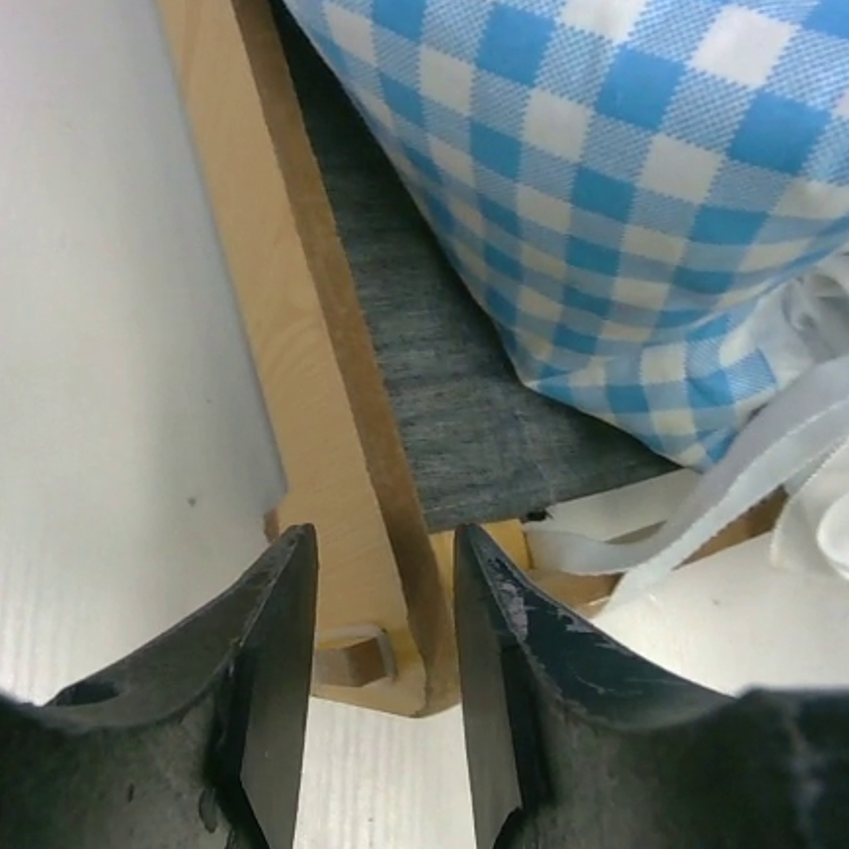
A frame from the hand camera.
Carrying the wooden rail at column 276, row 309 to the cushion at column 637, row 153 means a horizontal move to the right in the frame.
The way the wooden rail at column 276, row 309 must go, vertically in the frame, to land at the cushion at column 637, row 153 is up.
